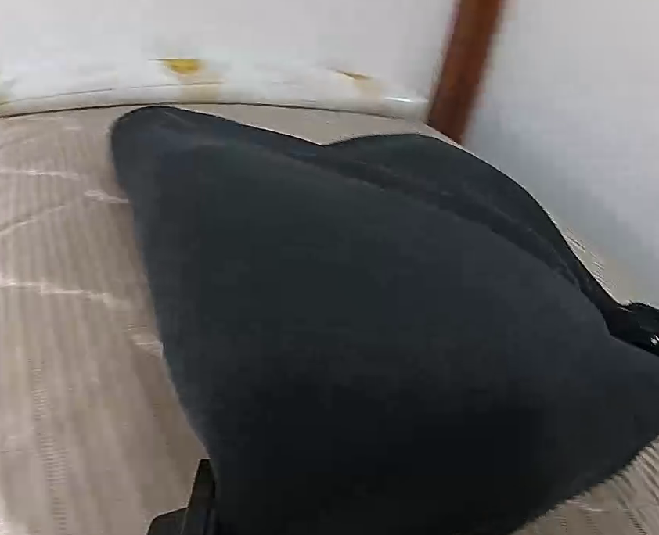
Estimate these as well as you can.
what is distance of pixel [351, 528] to the camera
Answer in a sentence. The scene depth at pixel [351, 528] is 85 millimetres.
Need depth of pixel [522, 47] from the camera. Answer in a sentence. Pixel [522, 47] sits 654 millimetres from the camera.
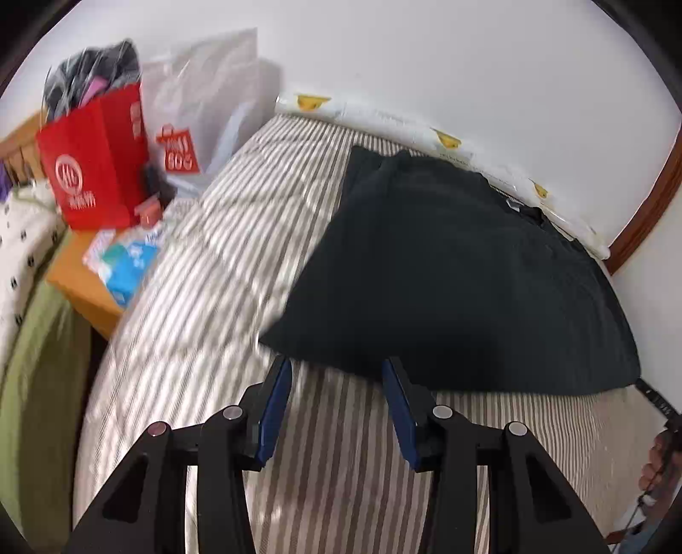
what is distance of pixel [183, 125] to the camera
Answer in a sentence. The scene depth at pixel [183, 125] is 286 millimetres.
Need depth of pixel [157, 268] from the camera. Answer in a sentence. Pixel [157, 268] sits 160 millimetres from the camera.
